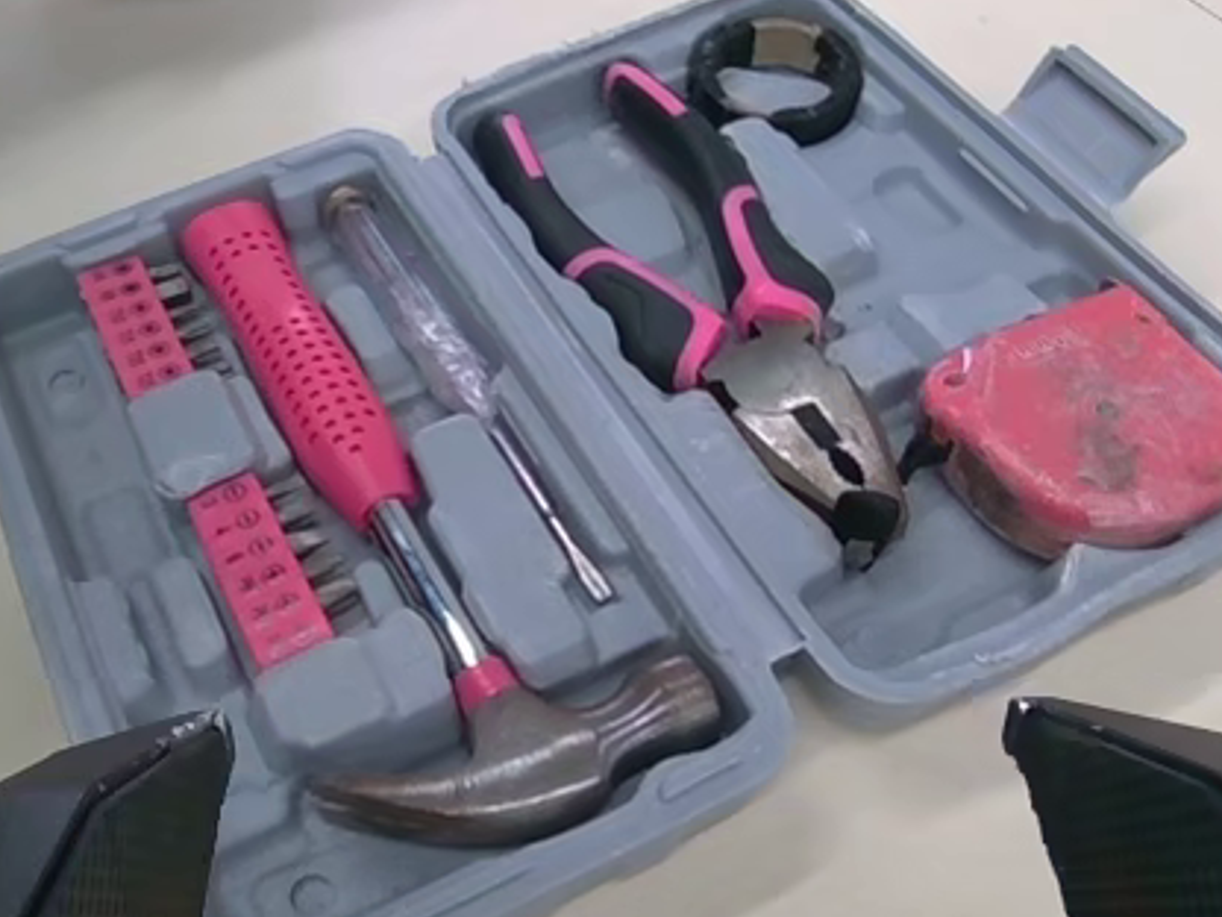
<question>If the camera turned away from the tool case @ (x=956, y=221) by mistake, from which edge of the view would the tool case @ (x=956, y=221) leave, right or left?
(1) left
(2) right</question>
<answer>2</answer>
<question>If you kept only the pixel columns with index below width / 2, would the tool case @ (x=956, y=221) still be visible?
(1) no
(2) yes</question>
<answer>1</answer>
